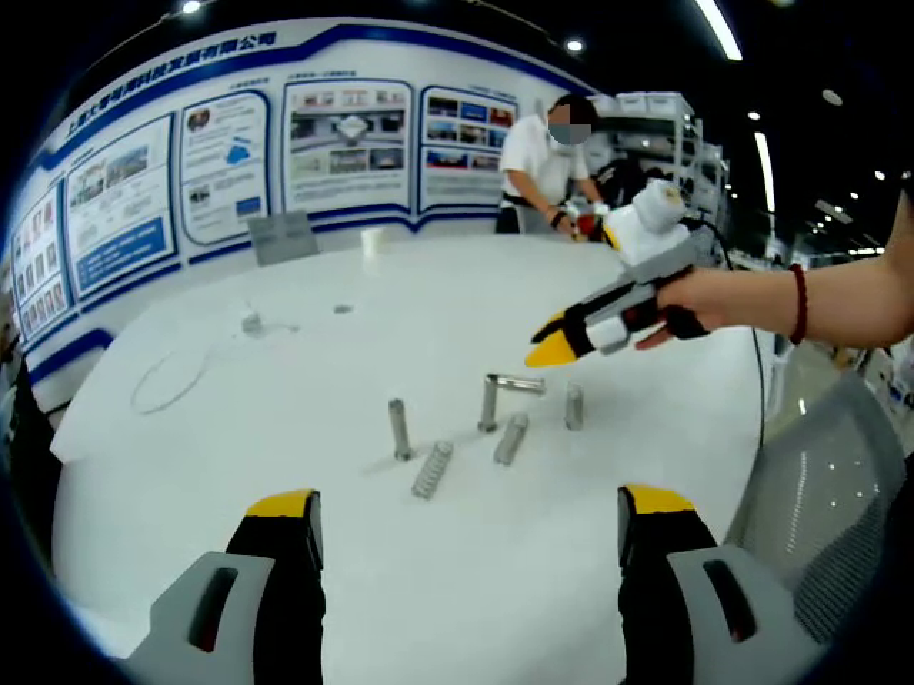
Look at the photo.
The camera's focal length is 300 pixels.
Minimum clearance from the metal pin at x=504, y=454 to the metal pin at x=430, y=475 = 36 millimetres
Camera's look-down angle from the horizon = 29 degrees
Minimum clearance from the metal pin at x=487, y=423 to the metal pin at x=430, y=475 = 32 millimetres
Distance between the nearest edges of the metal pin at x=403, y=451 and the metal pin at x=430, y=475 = 13 millimetres
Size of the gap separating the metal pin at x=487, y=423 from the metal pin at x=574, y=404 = 25 millimetres
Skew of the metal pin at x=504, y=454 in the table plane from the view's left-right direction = 63 degrees
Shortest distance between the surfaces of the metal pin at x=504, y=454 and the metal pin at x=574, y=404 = 40 millimetres
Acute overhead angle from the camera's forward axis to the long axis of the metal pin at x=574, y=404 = 16 degrees
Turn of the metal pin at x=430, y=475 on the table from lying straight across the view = 70 degrees
